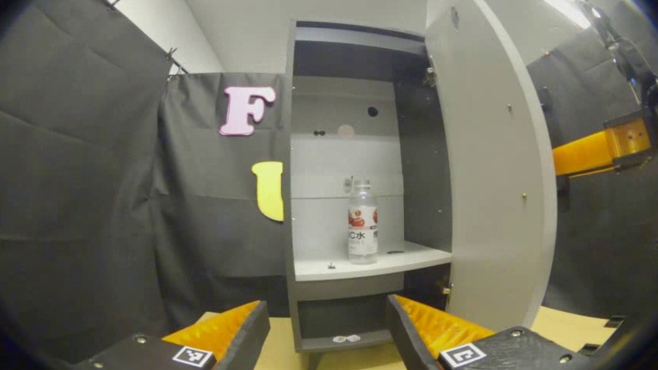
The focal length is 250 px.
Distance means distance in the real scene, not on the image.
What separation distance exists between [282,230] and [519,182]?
809mm

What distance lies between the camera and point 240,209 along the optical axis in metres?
0.906

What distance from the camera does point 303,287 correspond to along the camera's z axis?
0.617 meters

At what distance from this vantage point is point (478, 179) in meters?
0.382

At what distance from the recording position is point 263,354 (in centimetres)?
47.7

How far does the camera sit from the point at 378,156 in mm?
721

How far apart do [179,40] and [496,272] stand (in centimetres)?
224.2

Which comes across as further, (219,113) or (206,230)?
(219,113)

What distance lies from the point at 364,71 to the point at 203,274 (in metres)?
1.002

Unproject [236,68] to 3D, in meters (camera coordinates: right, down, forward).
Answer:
(-1.139, -1.607, 2.572)

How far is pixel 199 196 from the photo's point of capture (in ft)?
2.865

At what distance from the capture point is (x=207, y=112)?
1016mm

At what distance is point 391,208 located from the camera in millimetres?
712

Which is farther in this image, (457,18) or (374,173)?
(374,173)

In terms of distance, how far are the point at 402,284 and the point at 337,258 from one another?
300 mm

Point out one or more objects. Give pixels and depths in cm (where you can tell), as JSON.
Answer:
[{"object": "grey cabinet", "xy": [345, 193]}, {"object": "white shelf", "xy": [368, 265], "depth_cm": 45.9}]

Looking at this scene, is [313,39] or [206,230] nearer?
[313,39]

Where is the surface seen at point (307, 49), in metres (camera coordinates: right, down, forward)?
(-0.051, -0.363, 0.507)
